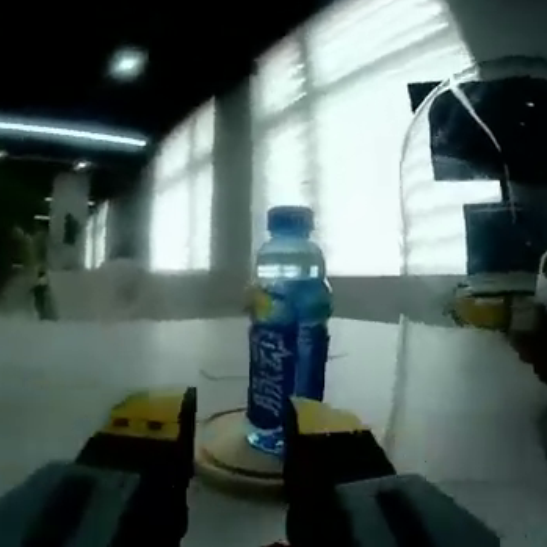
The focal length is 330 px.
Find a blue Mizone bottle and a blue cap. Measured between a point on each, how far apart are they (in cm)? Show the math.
Blue Mizone bottle: pixel (292, 293), depth ≈ 25.3 cm
Blue cap: pixel (284, 221), depth ≈ 27.6 cm
Gap in the image plane ≈ 5.8 cm
Depth gap = 27.6 - 25.3 = 2.3 cm
Total distance = sqrt(gap in the image plane^2 + depth gap^2) = sqrt(5.8^2 + 2.3^2) = 6.2 cm
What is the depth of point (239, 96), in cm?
298.7
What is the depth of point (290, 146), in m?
2.326
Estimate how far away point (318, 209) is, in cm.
206.4
